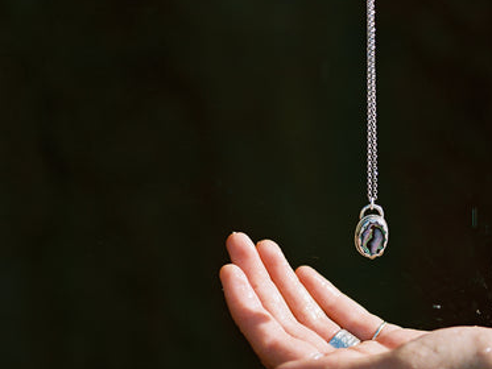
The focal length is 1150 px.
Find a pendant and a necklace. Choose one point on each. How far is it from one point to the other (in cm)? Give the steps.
Pendant: at (371, 232), depth: about 53.2 cm
Necklace: at (371, 211), depth: about 55.2 cm
Gap in the image plane: about 0.9 cm
Depth gap = 55.2 - 53.2 = 2.0 cm
Total distance = sqrt(gap in the image plane^2 + depth gap^2) = sqrt(0.9^2 + 2.0^2) = 2.2 cm
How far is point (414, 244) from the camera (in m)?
0.673
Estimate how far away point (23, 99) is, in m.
0.628
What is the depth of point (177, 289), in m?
0.647
